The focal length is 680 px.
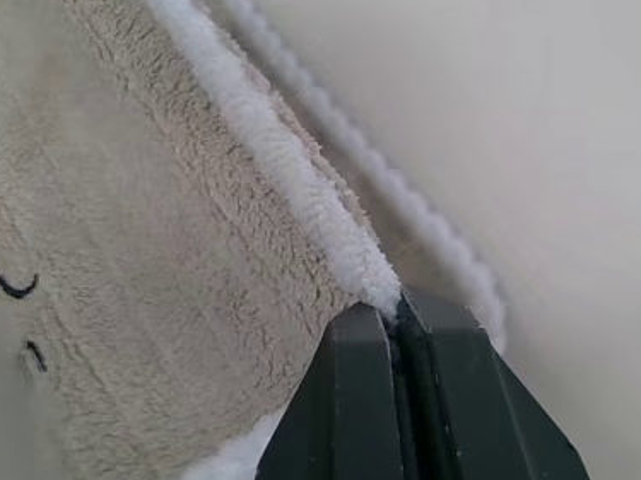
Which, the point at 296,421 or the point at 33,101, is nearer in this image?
the point at 296,421

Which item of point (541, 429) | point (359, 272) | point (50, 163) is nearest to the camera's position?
point (541, 429)

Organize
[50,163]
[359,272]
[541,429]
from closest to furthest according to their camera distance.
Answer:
[541,429]
[359,272]
[50,163]

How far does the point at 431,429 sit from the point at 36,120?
124 mm

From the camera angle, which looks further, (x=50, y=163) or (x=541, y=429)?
(x=50, y=163)

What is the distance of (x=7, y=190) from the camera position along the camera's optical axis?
5.95 inches

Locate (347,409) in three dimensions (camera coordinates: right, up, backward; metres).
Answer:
(0.003, -0.017, -0.066)

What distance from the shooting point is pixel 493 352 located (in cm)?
7.2

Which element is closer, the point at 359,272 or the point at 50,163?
the point at 359,272

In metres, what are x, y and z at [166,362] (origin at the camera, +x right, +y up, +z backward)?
(-0.027, -0.022, -0.118)

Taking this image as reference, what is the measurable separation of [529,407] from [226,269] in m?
0.065

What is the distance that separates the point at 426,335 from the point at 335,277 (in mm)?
32

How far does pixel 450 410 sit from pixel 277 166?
0.052m

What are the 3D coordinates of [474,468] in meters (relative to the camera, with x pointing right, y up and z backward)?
(0.014, -0.021, -0.060)

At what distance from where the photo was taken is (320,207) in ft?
0.324

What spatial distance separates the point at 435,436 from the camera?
2.57 inches

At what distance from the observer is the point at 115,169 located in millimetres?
138

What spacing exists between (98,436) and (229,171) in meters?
0.053

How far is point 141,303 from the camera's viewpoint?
125 mm

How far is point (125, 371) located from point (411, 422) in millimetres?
67

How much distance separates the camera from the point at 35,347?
13.3cm

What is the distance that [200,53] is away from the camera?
12.4 cm

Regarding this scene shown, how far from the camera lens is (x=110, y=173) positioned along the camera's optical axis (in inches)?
5.45
